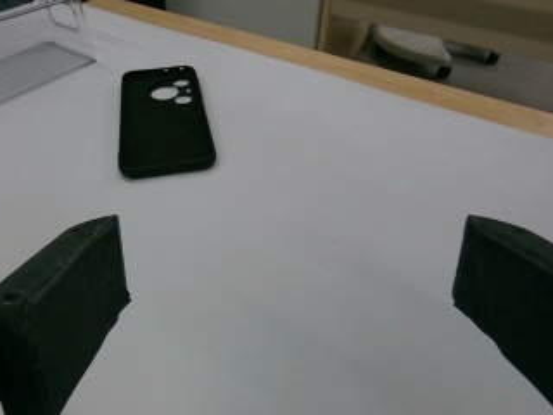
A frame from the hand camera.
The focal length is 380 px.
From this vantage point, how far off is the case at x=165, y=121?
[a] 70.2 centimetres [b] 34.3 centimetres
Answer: [b]
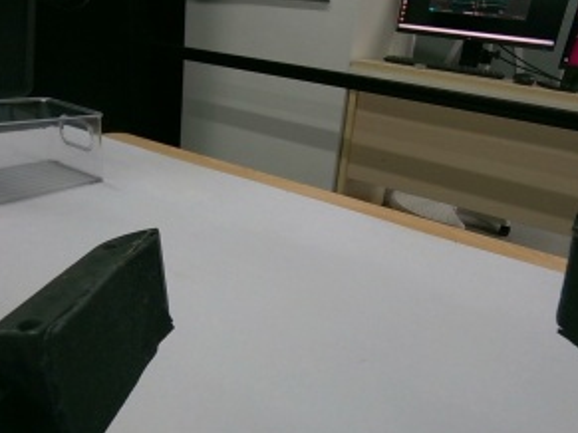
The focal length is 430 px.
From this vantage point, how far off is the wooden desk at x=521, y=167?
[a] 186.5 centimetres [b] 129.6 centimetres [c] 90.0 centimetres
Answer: [b]
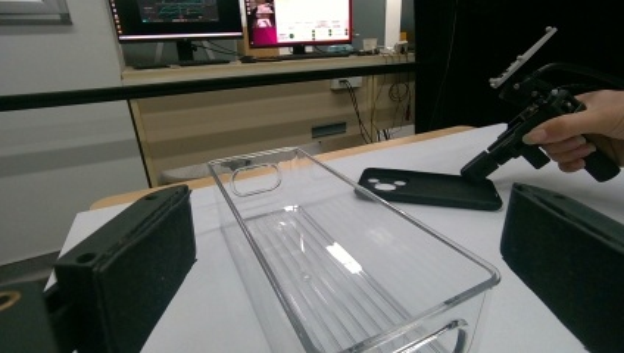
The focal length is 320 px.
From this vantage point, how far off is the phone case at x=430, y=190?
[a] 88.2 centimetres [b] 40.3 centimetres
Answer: [b]
